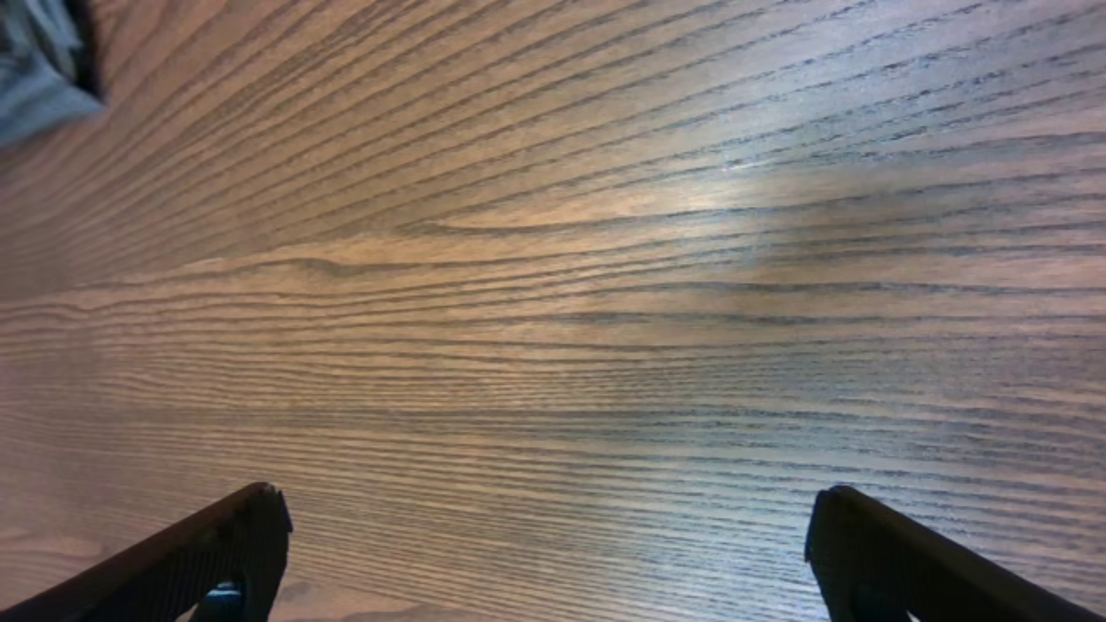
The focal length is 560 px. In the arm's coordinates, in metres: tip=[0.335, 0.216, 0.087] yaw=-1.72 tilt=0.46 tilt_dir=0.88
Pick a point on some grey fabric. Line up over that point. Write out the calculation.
Grey fabric: pixel (44, 101)
Going straight down, the gripper lands at: (665, 362)
Gap right in the image ≈ -0.330 m
Gap up in the image ≈ 0.101 m
Image right, in the arm's axes = (cos(yaw), sin(yaw)) = (cos(-1.72), sin(-1.72)) = (-0.149, -0.989)
Image up, in the arm's axes = (-sin(yaw), cos(yaw)) = (0.989, -0.149)
Move = gap right × image right + gap up × image up = -0.330 × (-0.149, -0.989) + 0.101 × (0.989, -0.149) = (0.149, 0.311) m
Goal = tip + move = (0.335, 0.216) + (0.149, 0.311) = (0.484, 0.527) m
Distance to move = √(0.149² + 0.311²) = 0.345 m
Lined up already (within 0.02 m)? 0.345 ≥ 0.02, so no
